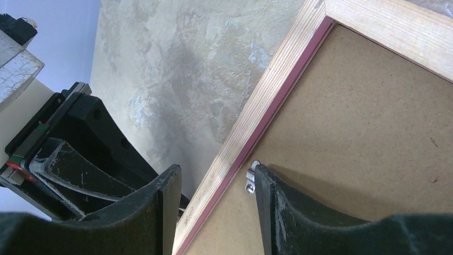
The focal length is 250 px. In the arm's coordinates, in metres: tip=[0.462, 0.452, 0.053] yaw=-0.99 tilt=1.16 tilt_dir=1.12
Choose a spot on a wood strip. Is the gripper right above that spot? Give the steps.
Wood strip: at (310, 28)
Spot straight below the gripper: (242, 166)
Offset right in the image: about 0.053 m
Offset up in the image: about 0.069 m
Image right, in the arm's axes = (cos(yaw), sin(yaw)) = (cos(-0.99), sin(-0.99)) = (0.549, -0.836)
Image up, in the arm's axes = (-sin(yaw), cos(yaw)) = (0.836, 0.549)
Move = offset right * image right + offset up * image up = 0.053 * (0.549, -0.836) + 0.069 * (0.836, 0.549) = (0.087, -0.006) m
Target = tip + move = (0.462, 0.452) + (0.087, -0.006) = (0.549, 0.446) m
Length of the move = sqrt(0.087^2 + (-0.006)^2) = 0.087 m
Lined up (within 0.02 m)? 0.087 >= 0.02, so no
